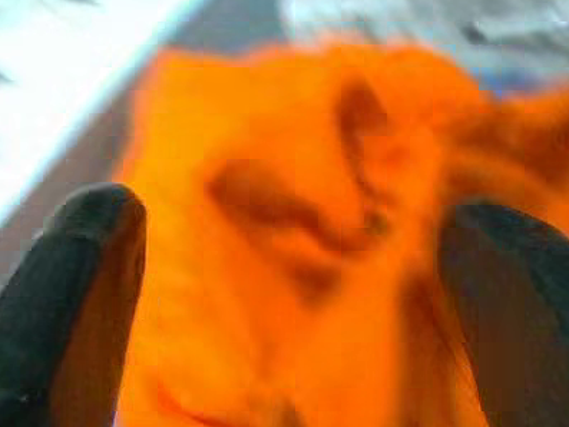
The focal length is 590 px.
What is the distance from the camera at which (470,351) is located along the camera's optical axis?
9.5 cm

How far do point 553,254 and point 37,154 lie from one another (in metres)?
0.25

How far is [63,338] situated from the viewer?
6.1 cm

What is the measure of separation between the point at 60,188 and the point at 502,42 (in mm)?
1036

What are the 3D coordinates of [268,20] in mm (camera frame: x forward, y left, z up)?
(409, 12, 138)

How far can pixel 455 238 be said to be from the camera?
0.10 meters

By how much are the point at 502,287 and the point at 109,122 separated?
0.822ft

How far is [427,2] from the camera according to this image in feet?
3.86

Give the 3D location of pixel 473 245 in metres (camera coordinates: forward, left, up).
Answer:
(0.090, -0.028, -0.005)

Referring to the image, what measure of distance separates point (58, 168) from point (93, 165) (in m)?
0.02

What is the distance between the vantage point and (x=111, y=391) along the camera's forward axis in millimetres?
77

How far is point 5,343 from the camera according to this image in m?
0.06

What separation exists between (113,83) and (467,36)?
3.204 ft

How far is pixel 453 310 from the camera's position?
98 millimetres

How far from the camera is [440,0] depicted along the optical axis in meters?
1.18

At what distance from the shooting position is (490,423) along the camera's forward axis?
3.45 inches

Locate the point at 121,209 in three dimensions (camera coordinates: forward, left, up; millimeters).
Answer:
(88, 25, 1)
